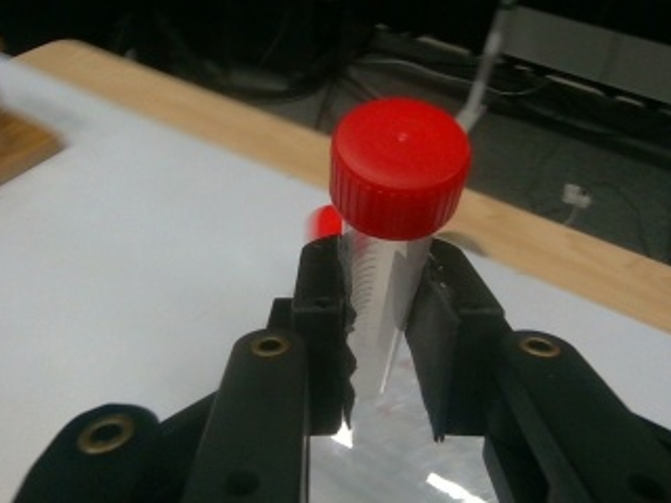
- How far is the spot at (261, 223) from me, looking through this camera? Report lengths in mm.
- approx. 353 millimetres
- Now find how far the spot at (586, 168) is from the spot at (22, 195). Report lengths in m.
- approx. 1.589 metres
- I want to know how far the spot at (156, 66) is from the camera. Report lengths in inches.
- approx. 59.2 inches
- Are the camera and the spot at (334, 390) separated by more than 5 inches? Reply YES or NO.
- NO
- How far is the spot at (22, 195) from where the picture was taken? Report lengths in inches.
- approx. 13.8 inches
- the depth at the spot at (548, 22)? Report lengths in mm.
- approx. 1382 millimetres
